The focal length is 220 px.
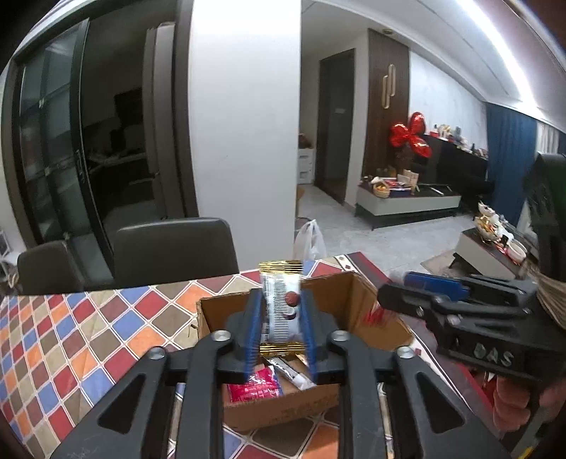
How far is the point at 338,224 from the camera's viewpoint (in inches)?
91.11

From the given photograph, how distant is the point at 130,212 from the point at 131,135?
1.189 metres

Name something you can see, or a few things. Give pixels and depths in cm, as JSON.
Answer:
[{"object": "open cardboard box", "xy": [386, 328], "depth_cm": 24.9}, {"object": "red packet", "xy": [253, 387], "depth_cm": 25.7}, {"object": "white bar", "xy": [294, 373], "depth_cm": 29.1}]

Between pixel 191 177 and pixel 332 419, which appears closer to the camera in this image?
pixel 332 419

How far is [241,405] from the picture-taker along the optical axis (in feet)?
0.470

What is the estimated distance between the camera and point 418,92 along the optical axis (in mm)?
1830

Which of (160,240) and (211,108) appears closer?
(160,240)

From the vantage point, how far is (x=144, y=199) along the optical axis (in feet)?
8.791

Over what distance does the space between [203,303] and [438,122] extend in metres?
3.427

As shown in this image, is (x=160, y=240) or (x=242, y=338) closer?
(x=242, y=338)

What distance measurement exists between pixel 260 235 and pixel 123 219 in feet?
6.768

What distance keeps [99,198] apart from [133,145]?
3.073 ft

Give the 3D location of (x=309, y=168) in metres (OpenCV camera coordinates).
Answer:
(0.467, -1.158, 3.390)

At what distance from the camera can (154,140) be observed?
1.088m

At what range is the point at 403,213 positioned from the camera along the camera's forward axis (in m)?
2.198

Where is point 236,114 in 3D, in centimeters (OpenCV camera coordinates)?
(-22.9, -64.8, 96.9)

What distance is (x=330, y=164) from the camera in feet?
9.989

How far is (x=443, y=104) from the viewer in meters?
1.982
